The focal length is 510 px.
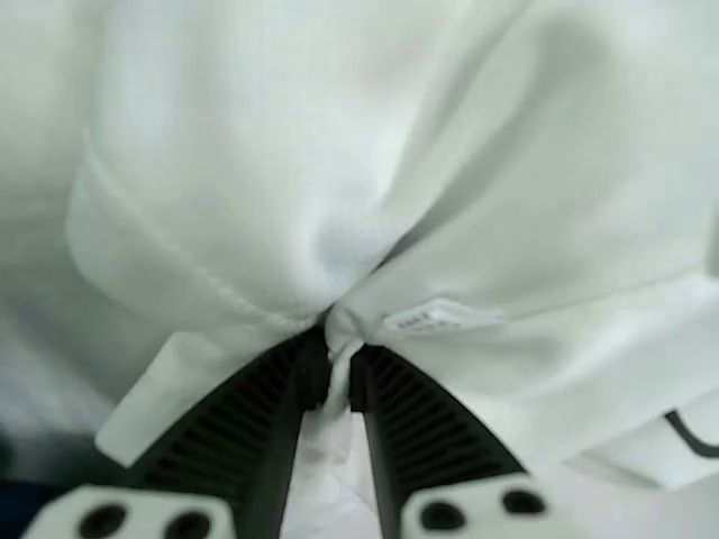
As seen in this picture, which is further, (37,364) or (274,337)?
(274,337)

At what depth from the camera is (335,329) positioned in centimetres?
15.9

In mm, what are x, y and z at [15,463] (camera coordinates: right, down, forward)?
(-85, 48, 126)

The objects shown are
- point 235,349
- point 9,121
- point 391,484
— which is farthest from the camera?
point 235,349

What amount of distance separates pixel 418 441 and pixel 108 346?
0.073 m

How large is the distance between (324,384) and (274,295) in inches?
1.33

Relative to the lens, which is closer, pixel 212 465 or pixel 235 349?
pixel 212 465

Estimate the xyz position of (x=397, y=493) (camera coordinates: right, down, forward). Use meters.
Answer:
(0.008, 0.045, 0.103)

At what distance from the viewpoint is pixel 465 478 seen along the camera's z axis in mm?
106

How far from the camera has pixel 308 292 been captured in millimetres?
145

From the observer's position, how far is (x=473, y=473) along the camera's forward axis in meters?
0.107

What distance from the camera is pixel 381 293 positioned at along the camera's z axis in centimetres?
15.4

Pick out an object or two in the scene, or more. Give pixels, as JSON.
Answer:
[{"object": "small label", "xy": [433, 318]}]

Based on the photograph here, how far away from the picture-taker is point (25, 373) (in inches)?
4.31

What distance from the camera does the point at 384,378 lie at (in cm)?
13.8

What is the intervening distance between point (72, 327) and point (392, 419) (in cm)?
7.4

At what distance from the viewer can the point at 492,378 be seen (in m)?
0.176

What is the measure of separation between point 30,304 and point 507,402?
14.8cm
